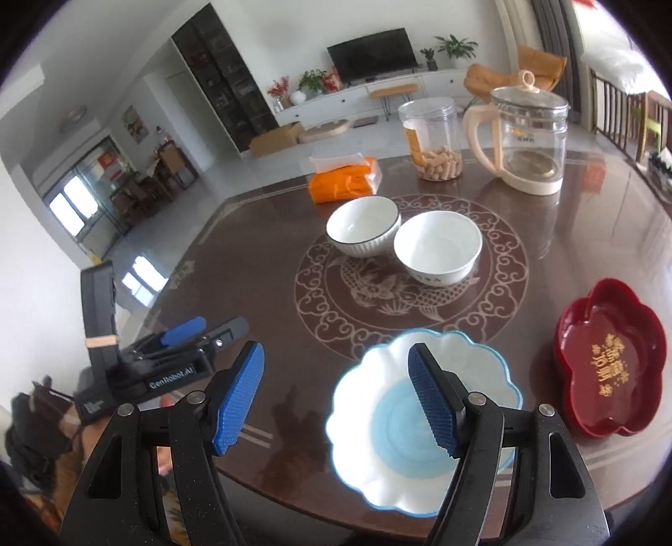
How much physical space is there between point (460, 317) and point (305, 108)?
290.6cm

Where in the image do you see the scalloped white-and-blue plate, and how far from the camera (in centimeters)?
[378,441], 21.5 centimeters

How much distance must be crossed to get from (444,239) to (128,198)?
529.8 centimetres

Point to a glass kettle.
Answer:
(529, 139)

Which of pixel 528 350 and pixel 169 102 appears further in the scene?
pixel 169 102

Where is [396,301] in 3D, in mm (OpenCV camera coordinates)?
(82, 31, 324)

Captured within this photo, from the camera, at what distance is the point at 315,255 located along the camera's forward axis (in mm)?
443

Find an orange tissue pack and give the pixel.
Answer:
[345,181]

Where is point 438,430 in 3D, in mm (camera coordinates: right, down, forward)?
(37, 54, 74)

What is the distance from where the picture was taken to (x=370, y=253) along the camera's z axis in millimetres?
350

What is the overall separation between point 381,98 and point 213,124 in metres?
2.750

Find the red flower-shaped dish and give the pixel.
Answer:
[609,357]

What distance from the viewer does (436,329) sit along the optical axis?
280 millimetres

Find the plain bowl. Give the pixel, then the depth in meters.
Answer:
(437,248), 0.324 meters

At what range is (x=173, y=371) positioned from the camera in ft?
0.463

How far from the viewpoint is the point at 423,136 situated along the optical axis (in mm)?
396

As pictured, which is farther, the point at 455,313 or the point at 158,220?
the point at 158,220

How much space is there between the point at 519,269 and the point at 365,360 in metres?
0.237

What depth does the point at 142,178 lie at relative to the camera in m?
3.310

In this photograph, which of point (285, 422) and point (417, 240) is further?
point (417, 240)

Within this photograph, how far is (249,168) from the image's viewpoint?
285.5cm

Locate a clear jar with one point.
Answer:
[433, 139]

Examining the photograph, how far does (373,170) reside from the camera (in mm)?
477
